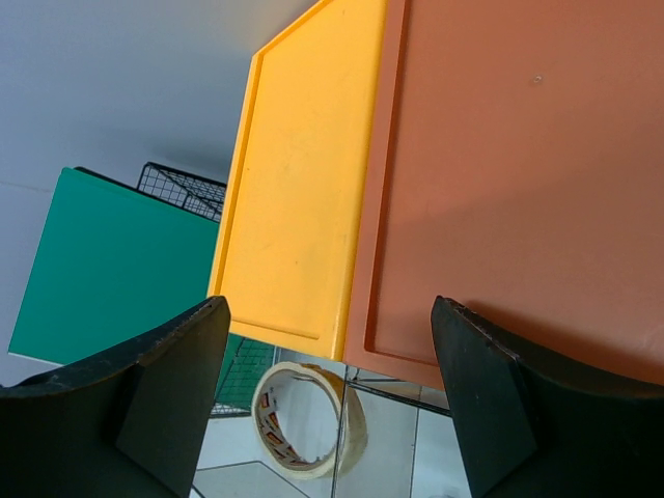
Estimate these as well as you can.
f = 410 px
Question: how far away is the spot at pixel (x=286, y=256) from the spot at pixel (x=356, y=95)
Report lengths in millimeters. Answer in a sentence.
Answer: Taking depth into account, the spot at pixel (x=356, y=95) and the spot at pixel (x=286, y=256) are 101 mm apart.

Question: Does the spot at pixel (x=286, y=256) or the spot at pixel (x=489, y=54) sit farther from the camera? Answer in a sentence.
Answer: Of the spot at pixel (x=286, y=256) and the spot at pixel (x=489, y=54), the more remote from the camera is the spot at pixel (x=286, y=256).

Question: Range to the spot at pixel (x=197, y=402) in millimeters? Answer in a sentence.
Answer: Relative to the camera, the spot at pixel (x=197, y=402) sits at a depth of 115 mm.

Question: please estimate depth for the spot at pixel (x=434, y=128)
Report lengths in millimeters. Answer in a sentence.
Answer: Measured from the camera, the spot at pixel (x=434, y=128) is 179 mm away.

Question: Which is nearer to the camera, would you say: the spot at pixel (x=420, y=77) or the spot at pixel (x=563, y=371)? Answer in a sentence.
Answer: The nearer to the camera, of the spot at pixel (x=420, y=77) and the spot at pixel (x=563, y=371), is the spot at pixel (x=563, y=371).

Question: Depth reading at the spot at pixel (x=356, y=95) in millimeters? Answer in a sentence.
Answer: The camera depth at the spot at pixel (x=356, y=95) is 224 mm.

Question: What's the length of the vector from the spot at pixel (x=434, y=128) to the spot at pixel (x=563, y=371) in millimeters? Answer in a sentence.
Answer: The spot at pixel (x=563, y=371) lies at a distance from the spot at pixel (x=434, y=128) of about 127 mm.

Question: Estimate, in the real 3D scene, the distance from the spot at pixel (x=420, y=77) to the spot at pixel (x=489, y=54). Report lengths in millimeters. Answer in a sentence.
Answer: The distance of the spot at pixel (x=420, y=77) from the spot at pixel (x=489, y=54) is about 35 mm.

